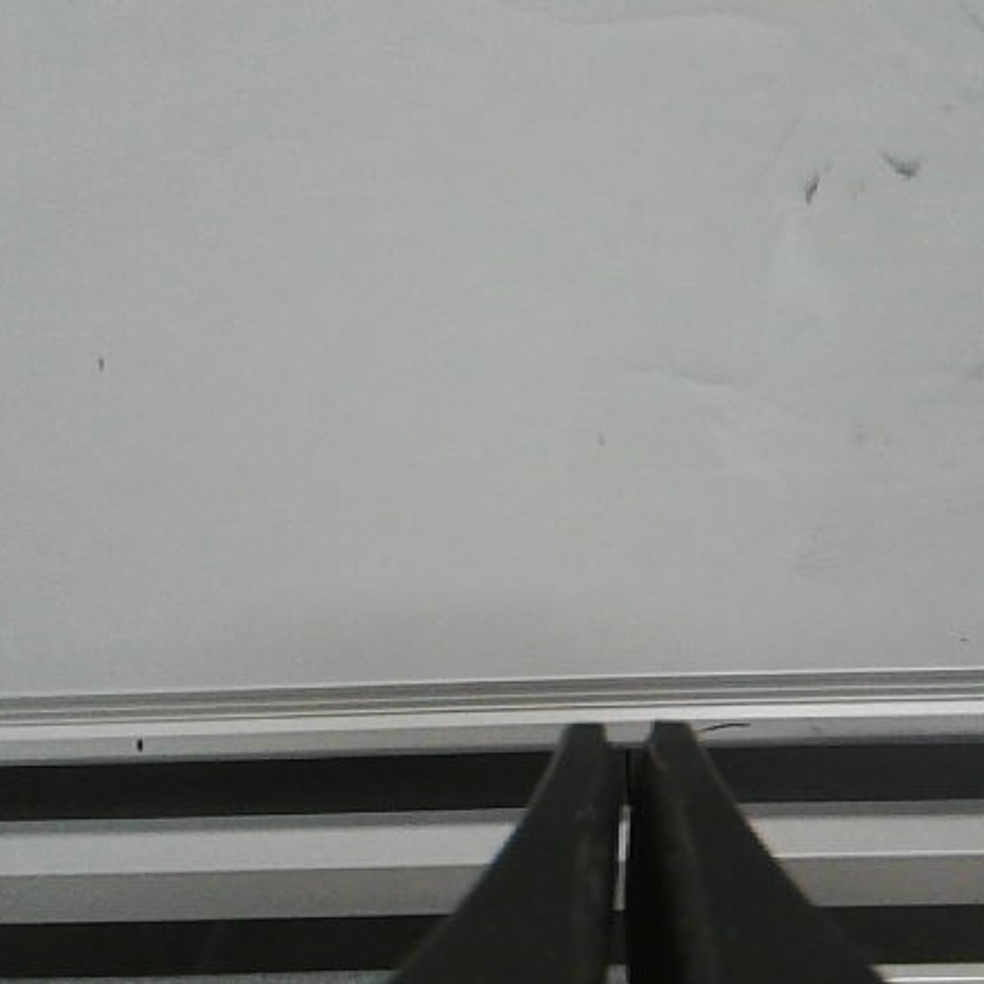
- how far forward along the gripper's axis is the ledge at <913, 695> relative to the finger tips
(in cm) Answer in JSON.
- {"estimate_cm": 12.3}
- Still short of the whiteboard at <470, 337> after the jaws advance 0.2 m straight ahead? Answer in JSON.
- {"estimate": false}
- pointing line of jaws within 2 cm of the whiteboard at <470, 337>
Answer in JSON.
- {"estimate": false}
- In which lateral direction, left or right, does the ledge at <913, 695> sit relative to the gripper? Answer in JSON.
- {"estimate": "right"}
